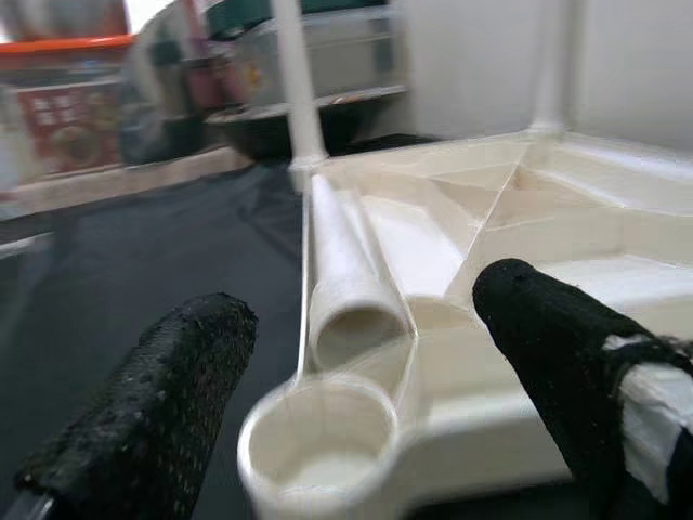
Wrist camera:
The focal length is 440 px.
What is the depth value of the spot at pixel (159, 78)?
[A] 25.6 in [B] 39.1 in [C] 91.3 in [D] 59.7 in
[B] 39.1 in
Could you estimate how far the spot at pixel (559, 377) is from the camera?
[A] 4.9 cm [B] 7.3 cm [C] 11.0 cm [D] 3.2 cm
[B] 7.3 cm
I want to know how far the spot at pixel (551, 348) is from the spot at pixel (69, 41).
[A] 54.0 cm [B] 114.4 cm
[B] 114.4 cm
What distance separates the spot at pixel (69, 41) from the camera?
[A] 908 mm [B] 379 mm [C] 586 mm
[A] 908 mm
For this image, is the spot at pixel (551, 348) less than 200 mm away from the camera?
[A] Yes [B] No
[A] Yes
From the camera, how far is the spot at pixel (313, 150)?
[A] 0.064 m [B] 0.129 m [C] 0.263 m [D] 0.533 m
[D] 0.533 m
